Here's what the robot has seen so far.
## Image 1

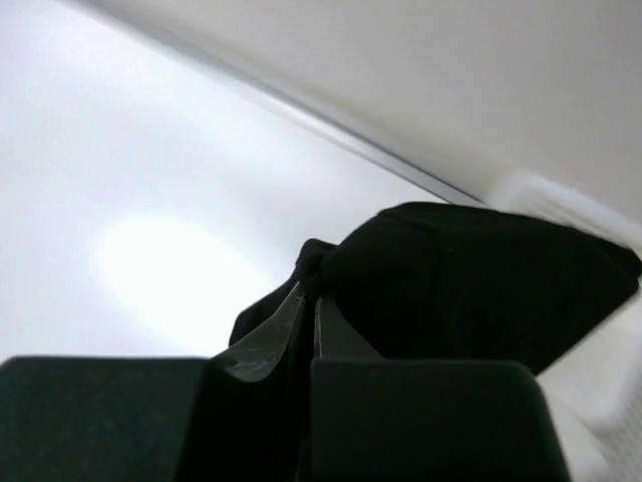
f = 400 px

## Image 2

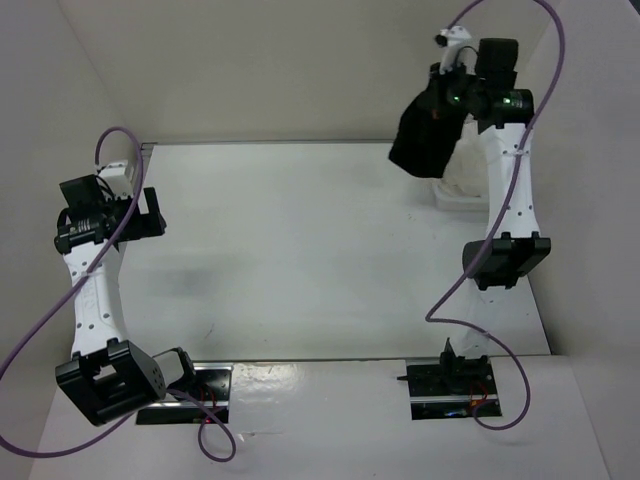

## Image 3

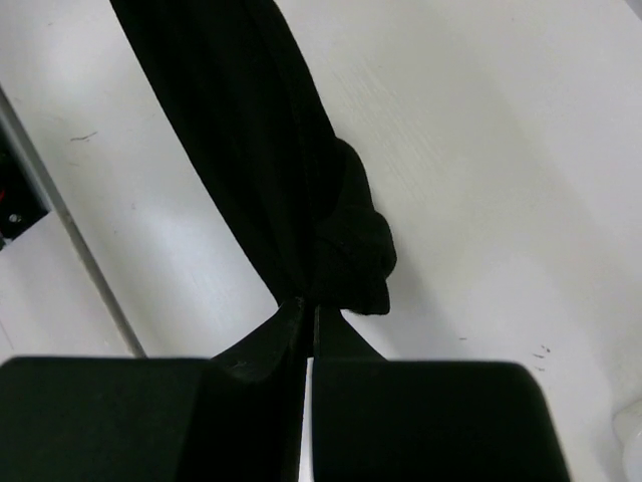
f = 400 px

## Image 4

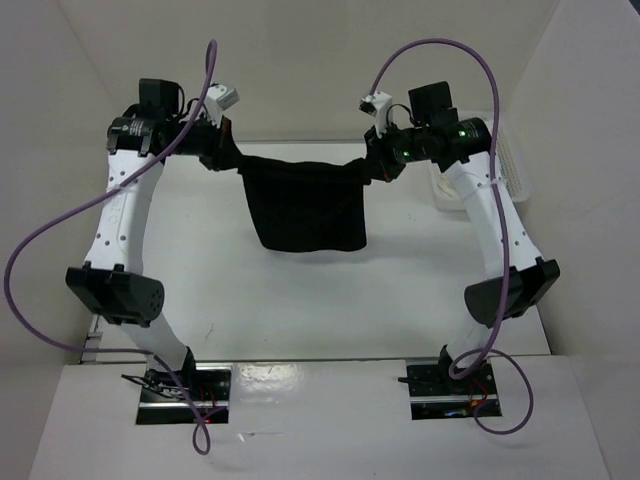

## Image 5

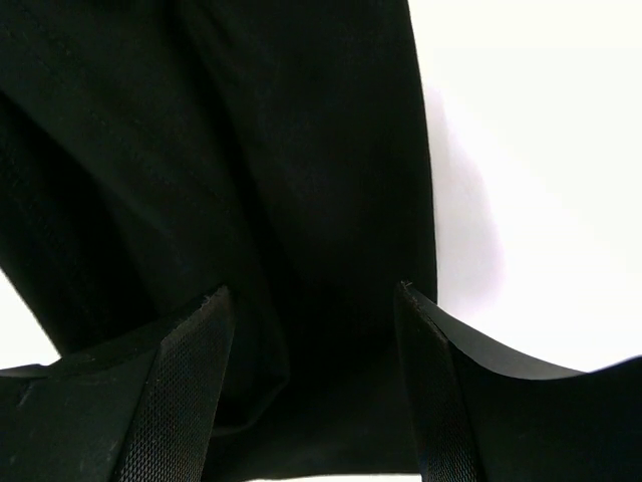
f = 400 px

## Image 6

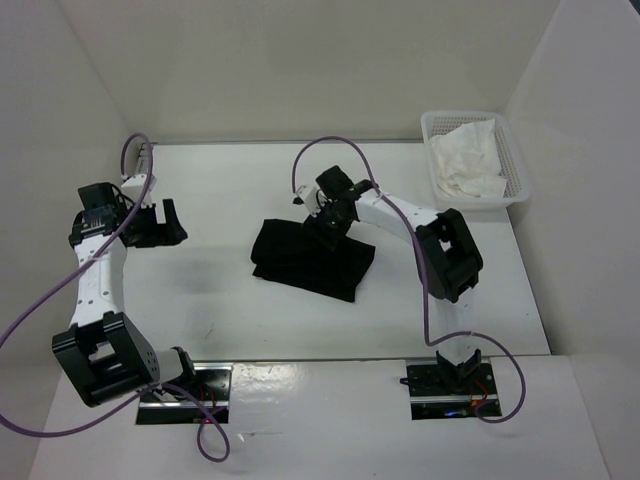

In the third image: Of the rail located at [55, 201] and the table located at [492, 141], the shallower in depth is the table.
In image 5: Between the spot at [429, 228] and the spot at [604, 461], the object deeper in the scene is the spot at [429, 228].
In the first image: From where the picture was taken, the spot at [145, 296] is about 0.514 meters away.
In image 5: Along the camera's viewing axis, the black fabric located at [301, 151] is 0.148 meters out.
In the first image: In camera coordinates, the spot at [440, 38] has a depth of 0.346 meters.
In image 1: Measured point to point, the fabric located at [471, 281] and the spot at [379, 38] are 0.301 meters apart.
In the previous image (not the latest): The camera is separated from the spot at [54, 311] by 0.150 meters.
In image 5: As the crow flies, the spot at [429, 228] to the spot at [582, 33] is 0.090 meters.
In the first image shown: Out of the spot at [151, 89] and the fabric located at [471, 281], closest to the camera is the fabric located at [471, 281].
